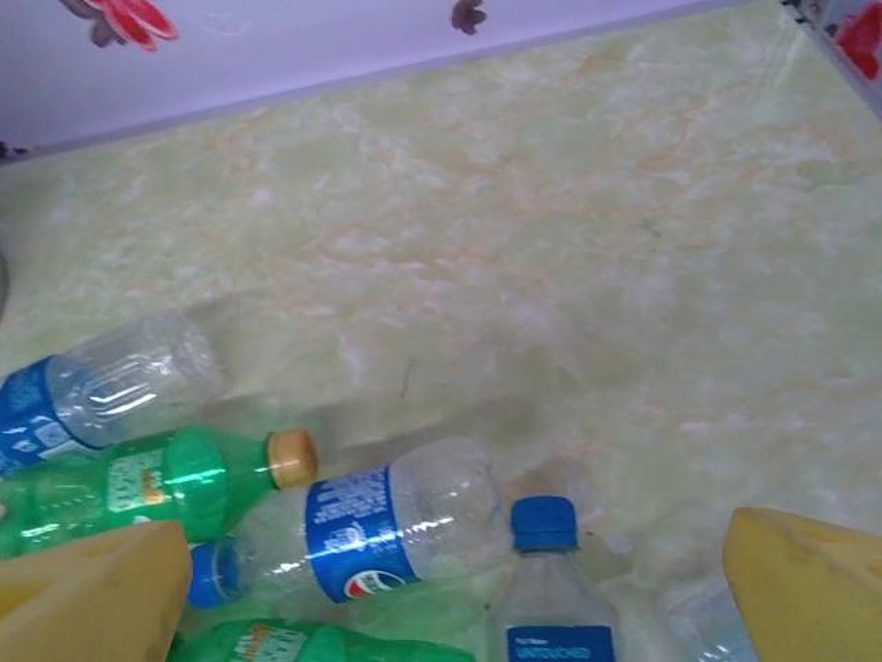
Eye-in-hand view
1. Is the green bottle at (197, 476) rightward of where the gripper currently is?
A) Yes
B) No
B
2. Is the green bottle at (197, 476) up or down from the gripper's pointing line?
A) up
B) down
B
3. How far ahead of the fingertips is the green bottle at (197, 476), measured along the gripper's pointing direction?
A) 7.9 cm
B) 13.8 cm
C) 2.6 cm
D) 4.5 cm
B
